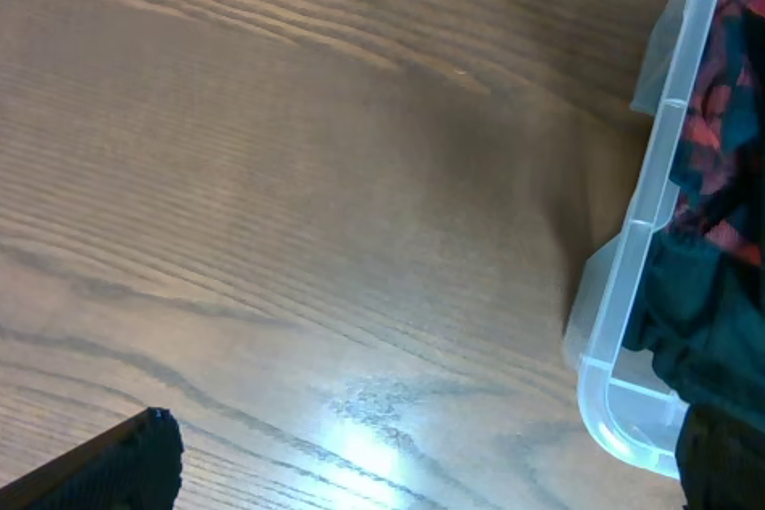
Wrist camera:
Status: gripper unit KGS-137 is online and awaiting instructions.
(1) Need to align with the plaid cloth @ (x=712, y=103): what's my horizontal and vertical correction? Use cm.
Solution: 12.6 to the right, 3.0 up
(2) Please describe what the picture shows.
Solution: The picture shows a brown wooden surface with a translucent plastic container of dark and red patterned fabric at the right, and dark gripper tips at the lower edges.
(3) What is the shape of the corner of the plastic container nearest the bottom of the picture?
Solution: The corner is rounded.
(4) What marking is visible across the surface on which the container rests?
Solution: Wood grain lines
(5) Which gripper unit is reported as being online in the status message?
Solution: KGS-137
